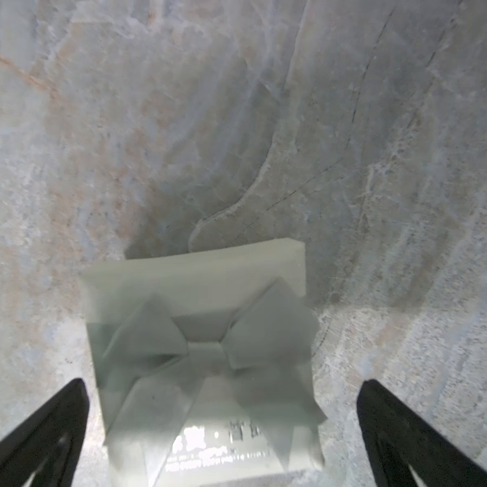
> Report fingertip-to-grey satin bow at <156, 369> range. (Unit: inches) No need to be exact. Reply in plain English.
The gap from the gripper tips to the grey satin bow at <156, 369> is around 1 inch.
